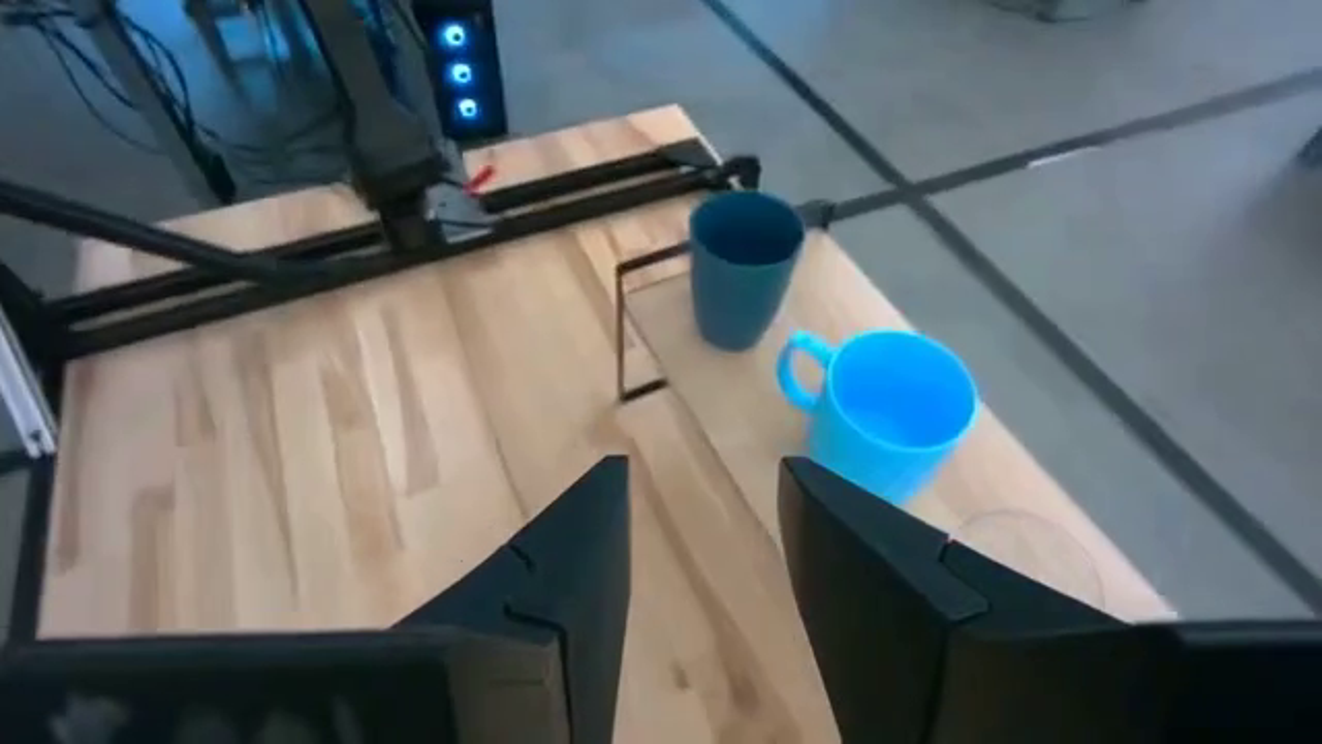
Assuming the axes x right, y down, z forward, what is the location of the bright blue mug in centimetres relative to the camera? (15.2, 2.5, 43.4)
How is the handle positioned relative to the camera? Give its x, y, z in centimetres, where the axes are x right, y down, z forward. (9.3, -1.9, 42.1)
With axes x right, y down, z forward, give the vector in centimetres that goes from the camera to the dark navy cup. (6.5, -10.5, 49.4)
